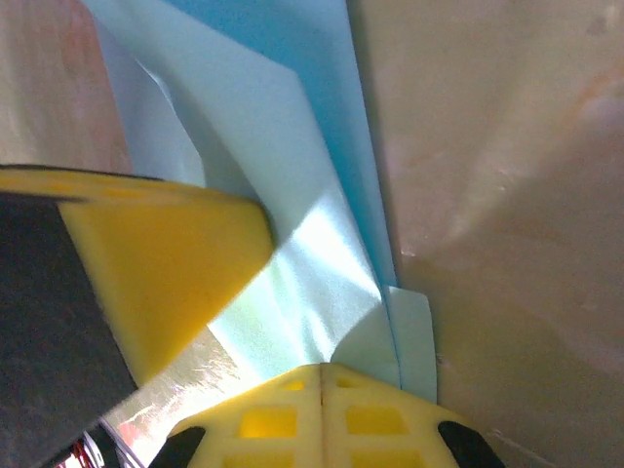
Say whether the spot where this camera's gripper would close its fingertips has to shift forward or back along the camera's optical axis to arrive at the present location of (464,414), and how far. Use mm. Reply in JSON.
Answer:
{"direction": "back", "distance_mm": 22}

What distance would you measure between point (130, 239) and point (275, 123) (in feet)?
0.120

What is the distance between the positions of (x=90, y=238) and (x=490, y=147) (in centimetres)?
6.3

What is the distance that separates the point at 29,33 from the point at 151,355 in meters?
0.167

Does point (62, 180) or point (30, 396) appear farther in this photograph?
point (62, 180)

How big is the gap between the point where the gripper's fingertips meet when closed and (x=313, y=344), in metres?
0.010

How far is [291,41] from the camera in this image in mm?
71

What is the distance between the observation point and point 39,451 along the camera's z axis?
6.3 cm

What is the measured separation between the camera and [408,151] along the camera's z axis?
2.48 inches

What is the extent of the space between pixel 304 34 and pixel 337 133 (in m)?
0.019

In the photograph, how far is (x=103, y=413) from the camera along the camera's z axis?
0.217 feet

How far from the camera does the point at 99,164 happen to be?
150 mm

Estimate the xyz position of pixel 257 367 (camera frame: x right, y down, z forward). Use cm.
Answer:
(-1.7, 4.0, 11.5)

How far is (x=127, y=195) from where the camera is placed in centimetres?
7.3

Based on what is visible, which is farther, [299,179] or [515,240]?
[299,179]

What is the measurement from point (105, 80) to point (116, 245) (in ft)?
0.296

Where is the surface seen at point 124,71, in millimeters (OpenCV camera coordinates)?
(-59, -50, 116)

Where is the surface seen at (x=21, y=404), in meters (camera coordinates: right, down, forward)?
(-0.047, 0.027, 0.061)

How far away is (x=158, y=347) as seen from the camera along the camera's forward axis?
0.222ft

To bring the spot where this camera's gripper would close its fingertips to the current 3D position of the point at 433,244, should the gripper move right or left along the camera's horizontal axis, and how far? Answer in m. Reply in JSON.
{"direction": "right", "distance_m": 0.019}

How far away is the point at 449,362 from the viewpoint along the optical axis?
7.0 centimetres

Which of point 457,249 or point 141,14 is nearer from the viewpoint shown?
point 457,249

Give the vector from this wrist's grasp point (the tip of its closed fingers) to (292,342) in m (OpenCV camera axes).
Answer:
(-0.008, -0.008, 0.007)

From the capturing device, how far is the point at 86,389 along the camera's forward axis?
0.211 feet
